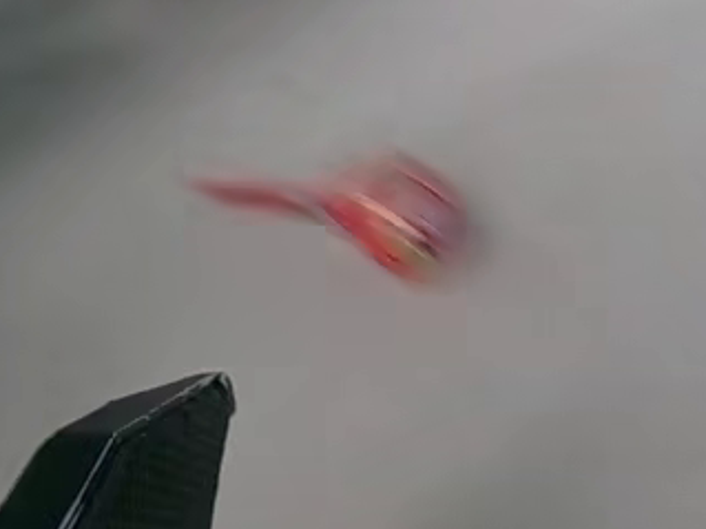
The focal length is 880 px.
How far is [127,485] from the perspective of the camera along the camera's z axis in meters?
0.07

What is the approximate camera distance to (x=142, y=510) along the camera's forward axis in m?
0.08

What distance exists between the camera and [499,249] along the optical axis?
0.649 feet

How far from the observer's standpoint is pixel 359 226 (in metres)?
0.19

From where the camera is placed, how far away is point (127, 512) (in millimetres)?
73
